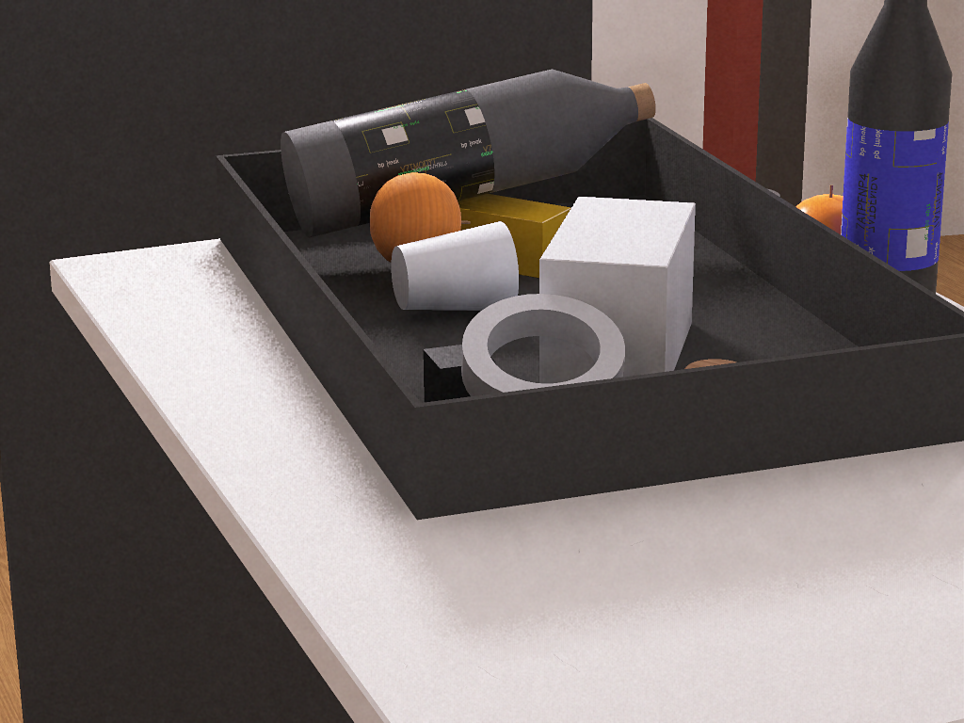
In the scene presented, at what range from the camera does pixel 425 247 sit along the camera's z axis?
162.1cm

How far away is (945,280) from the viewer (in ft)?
13.746

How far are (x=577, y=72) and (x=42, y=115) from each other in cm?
57.0

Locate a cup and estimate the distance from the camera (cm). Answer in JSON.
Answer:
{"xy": [457, 270], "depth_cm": 161.5}

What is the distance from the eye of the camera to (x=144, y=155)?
211.6cm

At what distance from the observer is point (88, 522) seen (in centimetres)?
222.4

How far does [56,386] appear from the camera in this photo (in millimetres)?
2160

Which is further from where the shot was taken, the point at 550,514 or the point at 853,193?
the point at 853,193

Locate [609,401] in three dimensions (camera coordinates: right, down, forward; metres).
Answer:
(0.080, 0.025, 1.330)

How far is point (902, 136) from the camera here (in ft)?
5.231

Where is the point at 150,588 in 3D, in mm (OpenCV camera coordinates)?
(-354, 243, 2277)

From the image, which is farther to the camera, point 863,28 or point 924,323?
point 863,28

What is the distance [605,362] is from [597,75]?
9.291 feet

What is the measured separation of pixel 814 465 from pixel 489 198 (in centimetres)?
49.0

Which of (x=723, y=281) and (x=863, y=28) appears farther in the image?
(x=863, y=28)

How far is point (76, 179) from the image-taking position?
209.7cm

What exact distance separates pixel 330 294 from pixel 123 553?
33.51 inches

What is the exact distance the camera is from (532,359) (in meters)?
1.565
